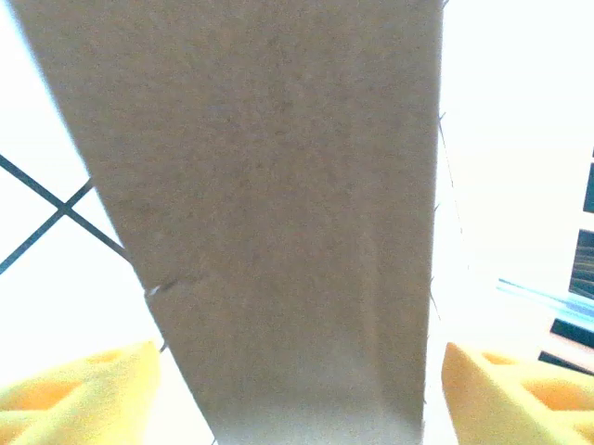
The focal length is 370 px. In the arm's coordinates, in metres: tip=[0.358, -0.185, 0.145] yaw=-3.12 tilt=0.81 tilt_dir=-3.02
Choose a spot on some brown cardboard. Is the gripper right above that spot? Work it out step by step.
Brown cardboard: at (254, 134)
Where the gripper would land: (300, 358)
Gap right in the image ≈ -0.009 m
Gap up in the image ≈ 0.056 m
Image right, in the arm's axes = (cos(yaw), sin(yaw)) = (cos(-3.12), sin(-3.12)) = (-1.000, -0.022)
Image up, in the arm's axes = (-sin(yaw), cos(yaw)) = (0.022, -1.000)
Move = gap right × image right + gap up × image up = -0.009 × (-1.000, -0.022) + 0.056 × (0.022, -1.000) = (0.010, -0.056) m
New position = tip + move = (0.358, -0.185) + (0.010, -0.056) = (0.368, -0.241) m
Length of the move = √(0.010² + (-0.056)²) = 0.057 m
Lined up (within 0.02 m)? 0.057 ≥ 0.02, so no
